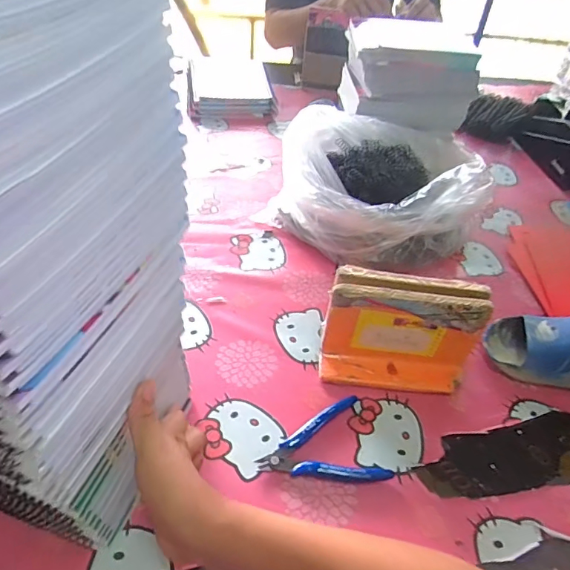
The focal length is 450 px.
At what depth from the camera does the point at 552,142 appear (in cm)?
83.7

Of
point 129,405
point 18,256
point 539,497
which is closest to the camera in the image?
point 18,256

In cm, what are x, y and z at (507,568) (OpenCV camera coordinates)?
(18.6, 23.6, 37.6)

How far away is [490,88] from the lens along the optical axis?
1.174m

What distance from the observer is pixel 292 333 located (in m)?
0.537

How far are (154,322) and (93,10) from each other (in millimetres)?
193

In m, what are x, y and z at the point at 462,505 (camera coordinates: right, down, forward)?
(0.162, 0.202, 0.411)

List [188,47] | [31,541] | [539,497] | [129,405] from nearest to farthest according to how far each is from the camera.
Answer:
[129,405] → [31,541] → [539,497] → [188,47]

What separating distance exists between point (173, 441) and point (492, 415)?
333 millimetres

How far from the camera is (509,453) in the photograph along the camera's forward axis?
45.1 centimetres

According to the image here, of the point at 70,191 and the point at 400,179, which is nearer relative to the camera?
the point at 70,191

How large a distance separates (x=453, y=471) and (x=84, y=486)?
328mm

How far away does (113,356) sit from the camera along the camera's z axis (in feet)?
0.866

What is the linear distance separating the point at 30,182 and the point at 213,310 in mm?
399

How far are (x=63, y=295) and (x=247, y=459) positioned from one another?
28.4 cm

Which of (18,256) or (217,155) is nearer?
(18,256)

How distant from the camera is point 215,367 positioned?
1.627 ft

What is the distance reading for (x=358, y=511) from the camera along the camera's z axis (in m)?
0.401

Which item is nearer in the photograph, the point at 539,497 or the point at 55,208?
the point at 55,208

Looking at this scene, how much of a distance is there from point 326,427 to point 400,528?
0.354 ft

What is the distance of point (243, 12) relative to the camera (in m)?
1.595

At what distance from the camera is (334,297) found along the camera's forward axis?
0.450 metres

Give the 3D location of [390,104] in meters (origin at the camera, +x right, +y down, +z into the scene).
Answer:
(0.177, -0.305, 0.760)
